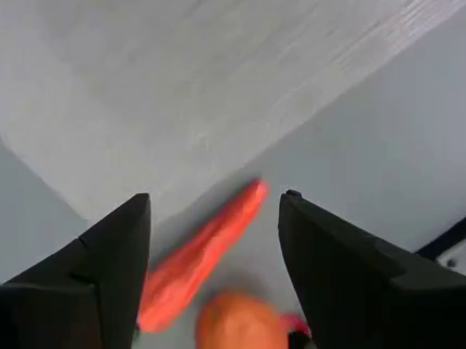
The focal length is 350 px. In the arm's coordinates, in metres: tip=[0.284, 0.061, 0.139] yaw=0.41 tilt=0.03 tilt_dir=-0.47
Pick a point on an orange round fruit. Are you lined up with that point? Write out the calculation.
Orange round fruit: pixel (238, 323)
Going straight down, the gripper lands at: (200, 99)
Offset right in the image ~ 0.030 m
Offset up in the image ~ -0.167 m
Image right, in the arm's axes = (cos(yaw), sin(yaw)) = (cos(0.41), sin(0.41)) = (0.917, 0.399)
Image up, in the arm's axes = (-sin(yaw), cos(yaw)) = (-0.399, 0.917)
Move = offset right * image right + offset up * image up = 0.030 * (0.917, 0.399) + (-0.167) * (-0.399, 0.917) = (0.094, -0.141) m
New position = tip + move = (0.284, 0.061) + (0.094, -0.141) = (0.378, -0.080) m
Length of the move = sqrt(0.094**2 + (-0.141)**2) = 0.169 m
Lined up (within 0.02 m)? 0.169 >= 0.02, so no
